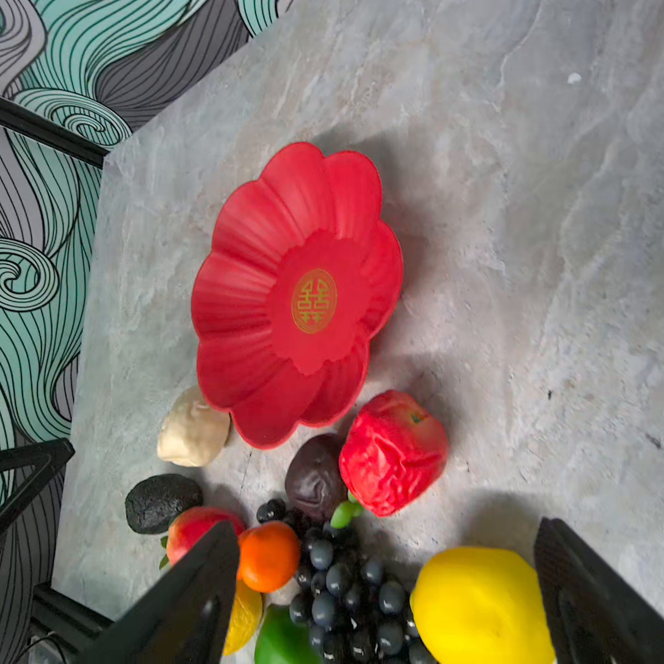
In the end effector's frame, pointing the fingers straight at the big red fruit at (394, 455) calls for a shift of 8 millimeters to the right and 85 millimeters down.
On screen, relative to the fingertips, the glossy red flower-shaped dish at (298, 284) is higher.
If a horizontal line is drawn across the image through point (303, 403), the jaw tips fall below it.
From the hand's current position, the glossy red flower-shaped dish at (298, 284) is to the left.
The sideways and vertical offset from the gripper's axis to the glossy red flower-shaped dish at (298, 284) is 85 millimeters to the left and 49 millimeters down.
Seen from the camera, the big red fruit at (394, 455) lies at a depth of 234 millimeters.
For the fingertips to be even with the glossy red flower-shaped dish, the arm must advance 301 millimeters.
